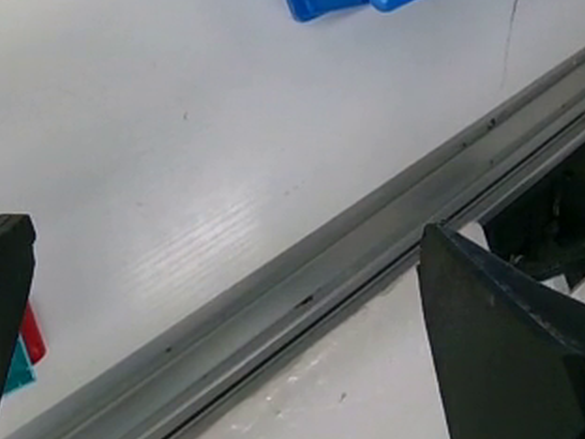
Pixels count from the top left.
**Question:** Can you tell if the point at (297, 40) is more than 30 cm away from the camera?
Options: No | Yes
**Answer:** Yes

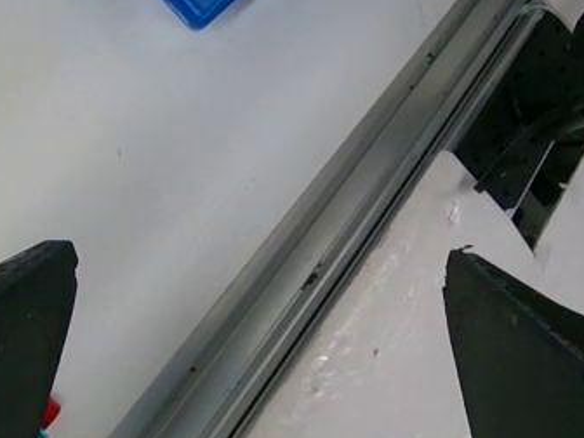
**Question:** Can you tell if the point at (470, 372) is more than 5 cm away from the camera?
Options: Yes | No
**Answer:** Yes

